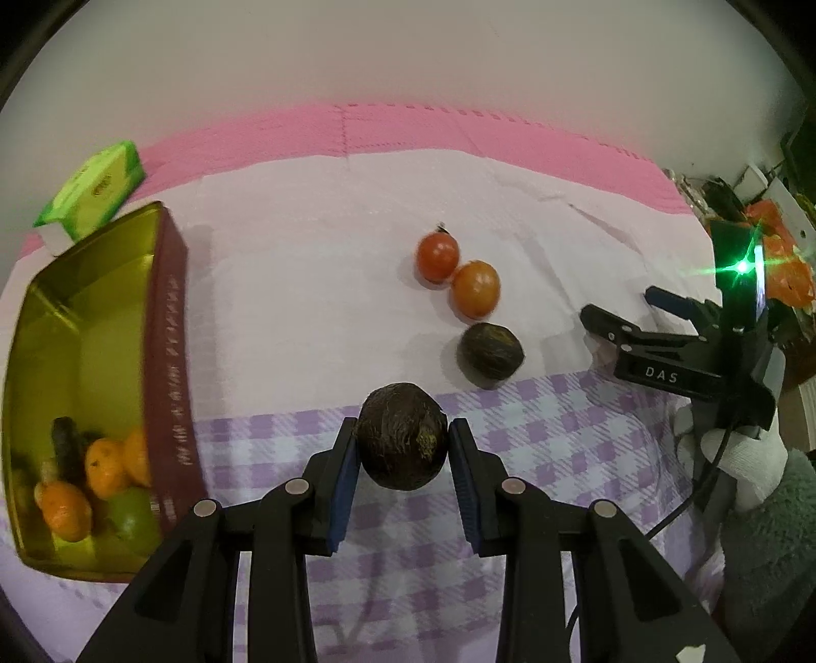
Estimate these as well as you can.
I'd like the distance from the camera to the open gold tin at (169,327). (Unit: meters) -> Roughly 0.143 meters
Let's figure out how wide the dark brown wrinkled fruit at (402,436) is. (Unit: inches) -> Roughly 1.3 inches
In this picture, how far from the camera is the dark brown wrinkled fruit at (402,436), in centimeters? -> Roughly 10.0 centimeters
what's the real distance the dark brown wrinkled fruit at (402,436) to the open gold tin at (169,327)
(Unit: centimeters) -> Roughly 14.8 centimeters
